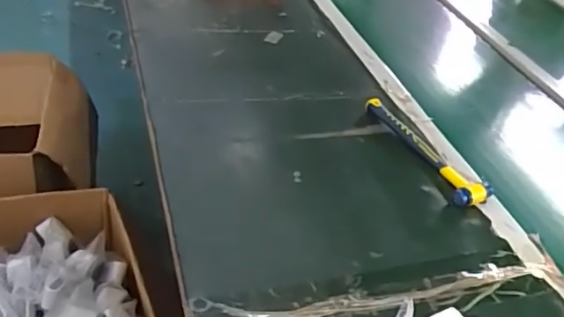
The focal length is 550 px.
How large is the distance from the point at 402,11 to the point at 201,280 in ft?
4.60

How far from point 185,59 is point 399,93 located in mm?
370

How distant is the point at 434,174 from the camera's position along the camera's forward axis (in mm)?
772

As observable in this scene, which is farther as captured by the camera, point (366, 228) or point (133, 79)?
point (133, 79)

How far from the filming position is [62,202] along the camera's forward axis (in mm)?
1081

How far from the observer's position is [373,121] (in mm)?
864

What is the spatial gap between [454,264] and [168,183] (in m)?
0.37

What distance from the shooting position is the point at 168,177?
731mm

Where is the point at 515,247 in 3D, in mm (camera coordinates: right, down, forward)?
(297, 114, 706)

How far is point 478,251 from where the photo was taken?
26.76 inches

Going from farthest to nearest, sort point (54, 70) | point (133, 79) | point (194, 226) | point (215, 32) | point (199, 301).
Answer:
1. point (133, 79)
2. point (54, 70)
3. point (215, 32)
4. point (194, 226)
5. point (199, 301)

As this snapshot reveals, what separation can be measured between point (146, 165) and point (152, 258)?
2.033 feet

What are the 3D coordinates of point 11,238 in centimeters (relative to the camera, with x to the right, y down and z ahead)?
(-50.7, 15.0, 103.8)

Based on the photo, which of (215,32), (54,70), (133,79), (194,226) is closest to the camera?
(194,226)

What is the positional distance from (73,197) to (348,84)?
1.890 ft

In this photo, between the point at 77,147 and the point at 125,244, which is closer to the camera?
the point at 125,244

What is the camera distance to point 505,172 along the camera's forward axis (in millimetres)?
2166

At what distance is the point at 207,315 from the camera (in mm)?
552

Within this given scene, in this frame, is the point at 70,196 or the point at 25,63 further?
the point at 25,63

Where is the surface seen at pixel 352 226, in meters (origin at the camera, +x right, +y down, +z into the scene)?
(0.087, 0.085, 0.689)

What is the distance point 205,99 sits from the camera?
0.86 metres

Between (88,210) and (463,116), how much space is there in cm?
150.2

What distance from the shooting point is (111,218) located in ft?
3.54
